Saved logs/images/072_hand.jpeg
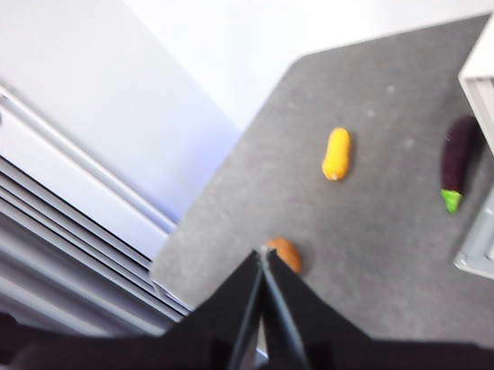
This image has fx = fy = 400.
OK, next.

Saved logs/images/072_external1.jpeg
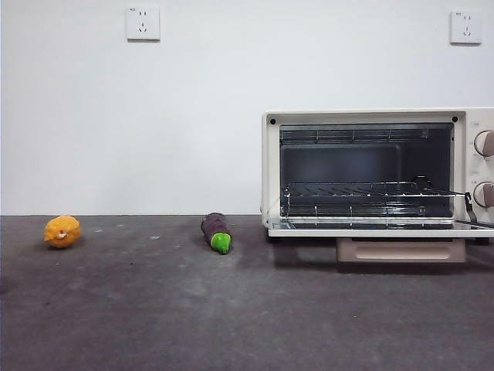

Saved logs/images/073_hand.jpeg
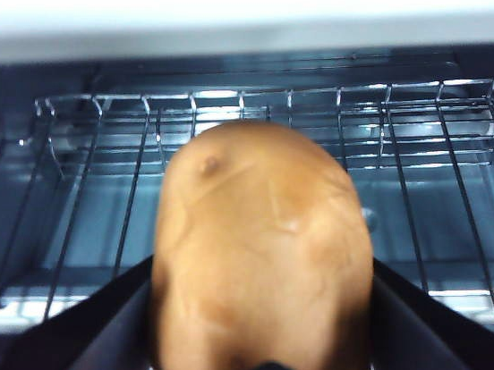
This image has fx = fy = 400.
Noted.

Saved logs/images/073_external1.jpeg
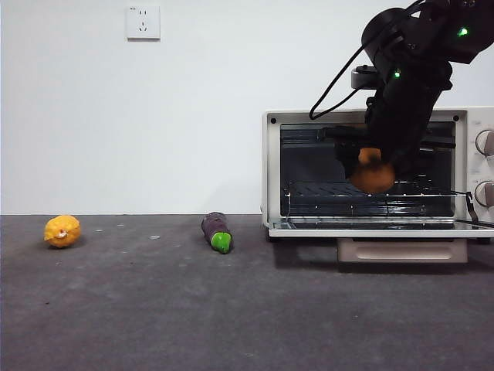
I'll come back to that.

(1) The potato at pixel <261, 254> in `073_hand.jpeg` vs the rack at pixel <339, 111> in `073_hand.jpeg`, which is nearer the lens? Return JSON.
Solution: {"result": "potato"}
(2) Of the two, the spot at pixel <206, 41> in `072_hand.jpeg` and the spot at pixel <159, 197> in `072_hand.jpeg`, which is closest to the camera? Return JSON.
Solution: {"result": "spot at pixel <206, 41> in `072_hand.jpeg`"}
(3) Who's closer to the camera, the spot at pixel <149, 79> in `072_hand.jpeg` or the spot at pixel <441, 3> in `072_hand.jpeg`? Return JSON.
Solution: {"result": "spot at pixel <441, 3> in `072_hand.jpeg`"}
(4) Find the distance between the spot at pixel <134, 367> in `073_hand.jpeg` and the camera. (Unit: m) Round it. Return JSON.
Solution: {"result_m": 0.1}
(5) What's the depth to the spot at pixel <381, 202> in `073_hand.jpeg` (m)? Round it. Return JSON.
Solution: {"result_m": 0.2}
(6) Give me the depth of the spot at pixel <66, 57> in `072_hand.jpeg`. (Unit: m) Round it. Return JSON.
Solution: {"result_m": 1.4}
